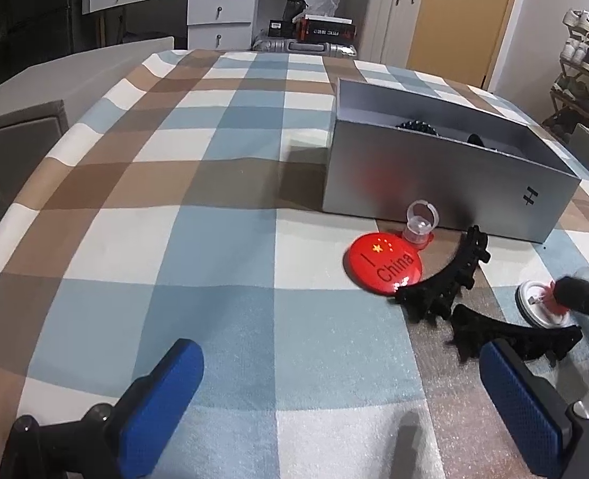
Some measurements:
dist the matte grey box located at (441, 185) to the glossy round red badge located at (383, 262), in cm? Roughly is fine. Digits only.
6
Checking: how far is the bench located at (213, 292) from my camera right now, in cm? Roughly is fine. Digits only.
16
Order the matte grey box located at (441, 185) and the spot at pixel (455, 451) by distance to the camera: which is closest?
spot at pixel (455, 451)
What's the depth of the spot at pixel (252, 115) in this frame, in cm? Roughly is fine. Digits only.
32
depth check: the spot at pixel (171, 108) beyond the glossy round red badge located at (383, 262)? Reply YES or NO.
YES.
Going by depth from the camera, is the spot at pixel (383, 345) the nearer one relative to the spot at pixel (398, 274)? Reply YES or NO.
YES.
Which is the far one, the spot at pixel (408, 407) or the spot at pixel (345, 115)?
spot at pixel (345, 115)
